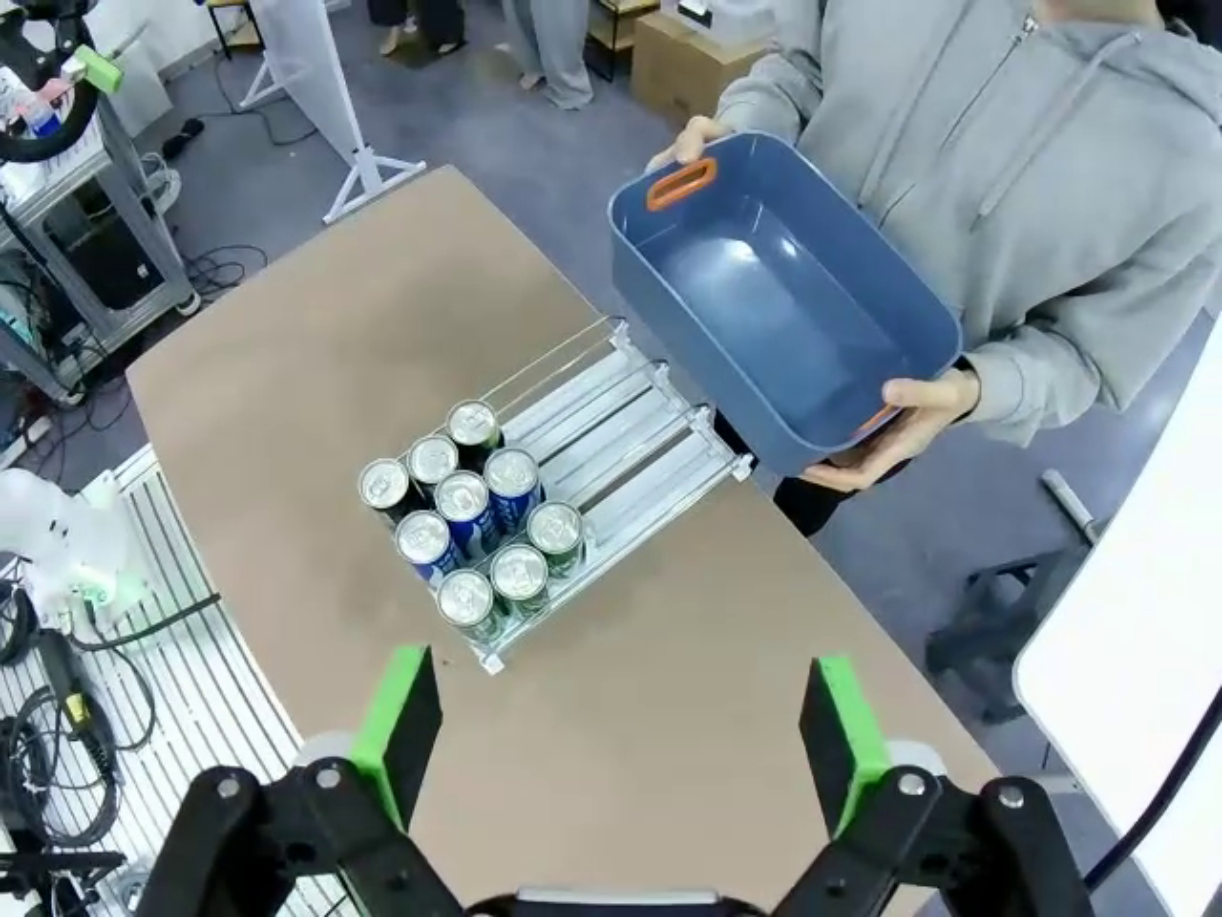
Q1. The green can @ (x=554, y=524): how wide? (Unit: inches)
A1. 2.0

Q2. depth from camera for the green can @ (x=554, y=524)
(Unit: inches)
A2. 24.8

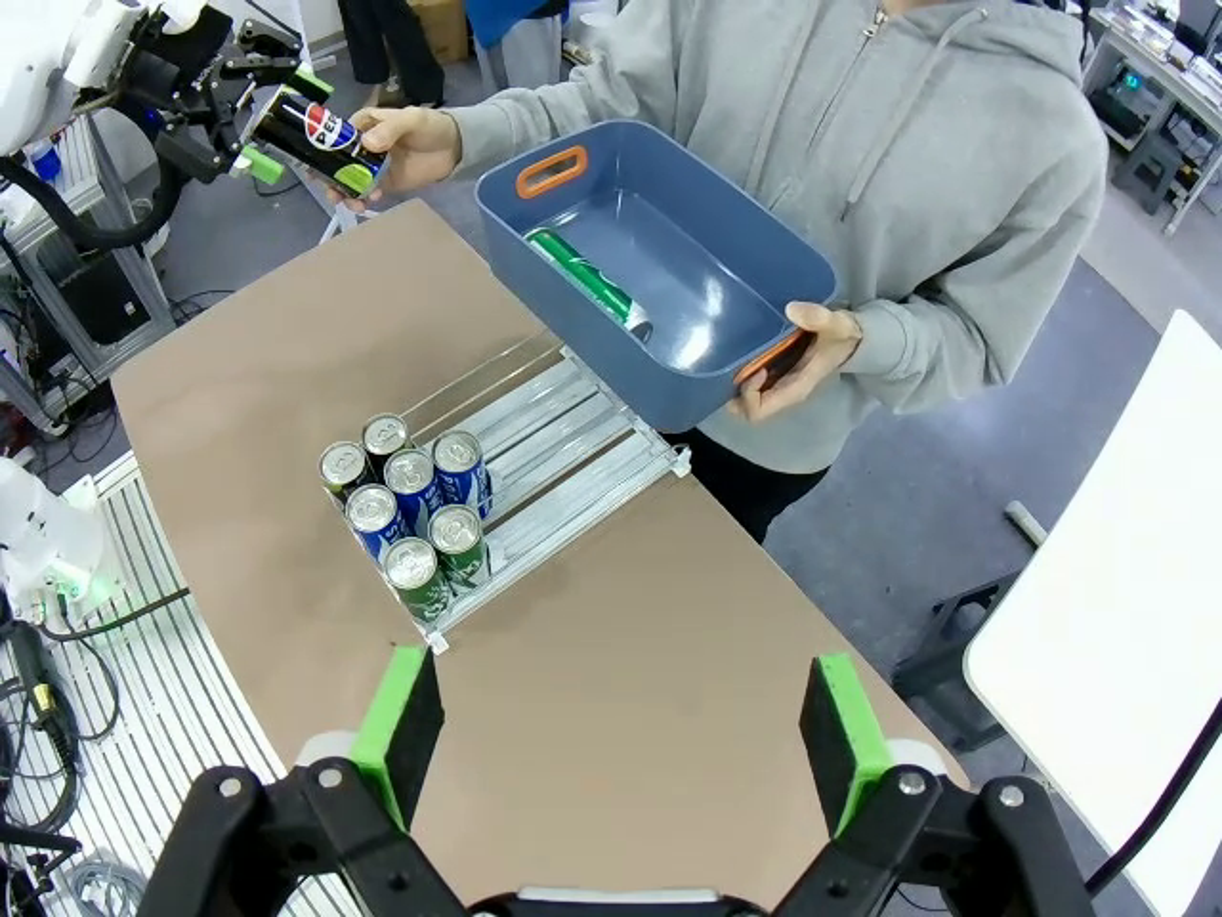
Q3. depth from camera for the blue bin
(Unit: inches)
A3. 25.8

